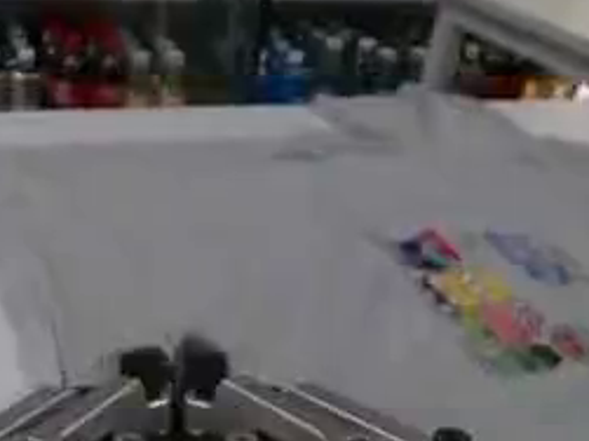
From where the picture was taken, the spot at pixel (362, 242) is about 21.8 inches away.
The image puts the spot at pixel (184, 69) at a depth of 59.4 inches.
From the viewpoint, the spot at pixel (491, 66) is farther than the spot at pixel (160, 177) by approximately 49.6 inches.
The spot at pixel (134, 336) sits 16.4 inches from the camera.
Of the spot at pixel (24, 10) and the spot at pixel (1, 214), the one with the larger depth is the spot at pixel (24, 10).
